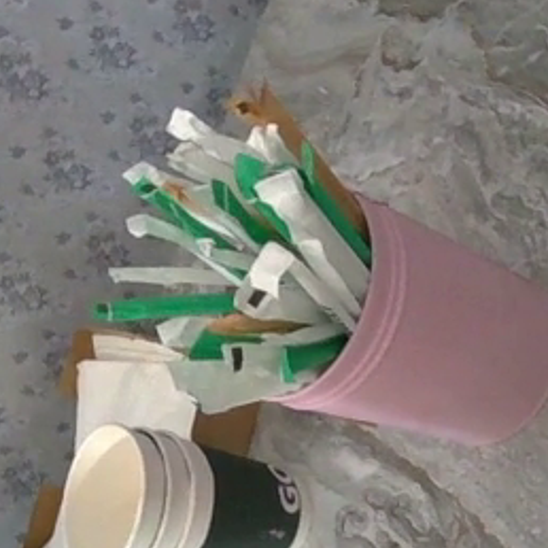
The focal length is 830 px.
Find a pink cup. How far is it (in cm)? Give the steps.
Pixel: (451, 355)
Edge pixels: (400, 428), (475, 252)
Apparent size = √((475 - 400)² + (428 - 252)²) = 191 px
Actual size ≈ 9.7 cm
Depth = focal length × actual size / apparent size = 830 × 9.7 / 191 = 42.2 cm
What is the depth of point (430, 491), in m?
0.498
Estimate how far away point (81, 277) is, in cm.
77.6
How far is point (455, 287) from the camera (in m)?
0.392
